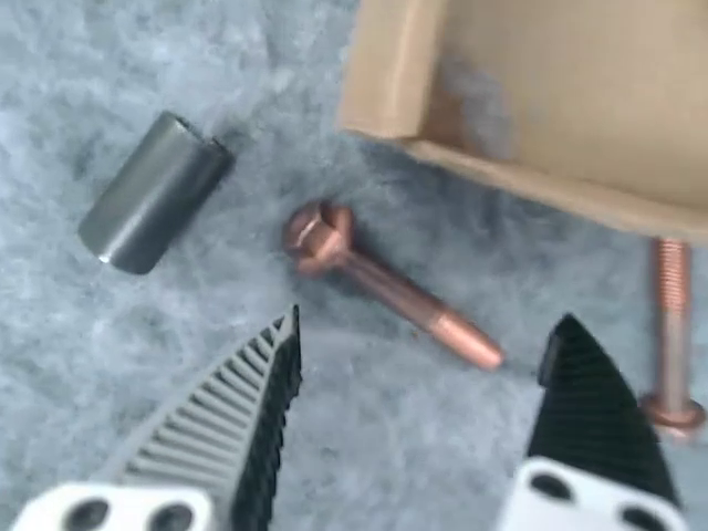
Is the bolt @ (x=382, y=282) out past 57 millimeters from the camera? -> Yes.
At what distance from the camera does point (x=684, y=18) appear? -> It's about 126 millimeters away.
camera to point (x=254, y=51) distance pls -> Looks like 115 millimeters.
